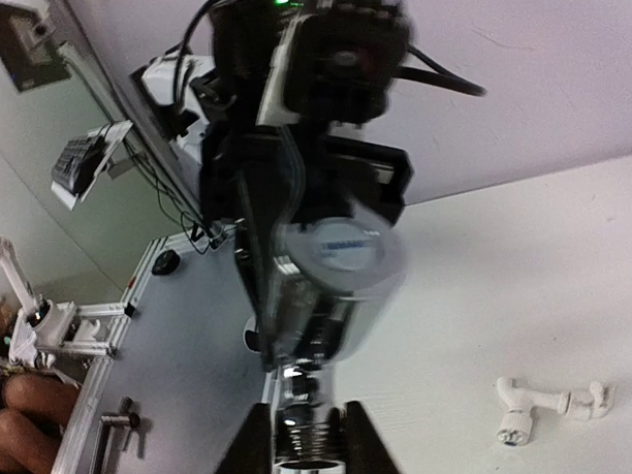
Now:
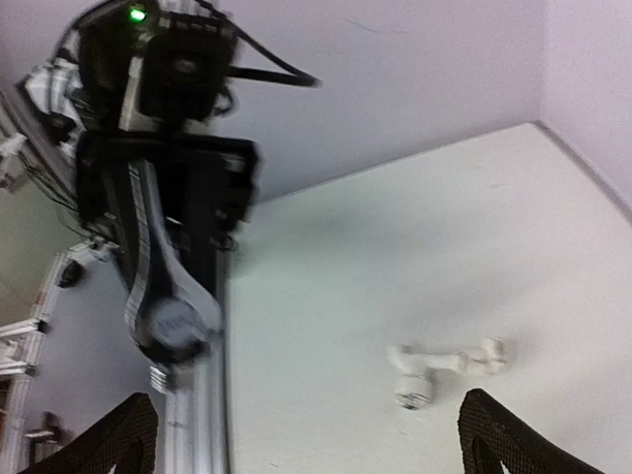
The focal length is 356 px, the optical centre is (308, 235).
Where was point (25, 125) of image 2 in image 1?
[132, 112]
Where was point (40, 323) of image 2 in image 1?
[129, 307]
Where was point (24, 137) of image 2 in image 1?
[131, 124]
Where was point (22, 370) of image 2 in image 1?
[104, 351]
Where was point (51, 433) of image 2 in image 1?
[128, 419]
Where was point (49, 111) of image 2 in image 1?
[166, 102]
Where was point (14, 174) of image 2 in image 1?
[116, 159]
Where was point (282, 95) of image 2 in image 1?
[405, 104]
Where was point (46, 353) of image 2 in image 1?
[131, 338]
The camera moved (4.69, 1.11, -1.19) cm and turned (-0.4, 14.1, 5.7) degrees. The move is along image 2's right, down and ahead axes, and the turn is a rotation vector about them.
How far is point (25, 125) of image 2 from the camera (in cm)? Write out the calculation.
In image 1: (132, 112)
Lens distortion: too large to triangulate
Estimated depth ≈ 51.6 cm
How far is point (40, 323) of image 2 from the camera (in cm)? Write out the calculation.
In image 1: (129, 307)
Lens distortion: too large to triangulate
Estimated depth ≈ 67.4 cm
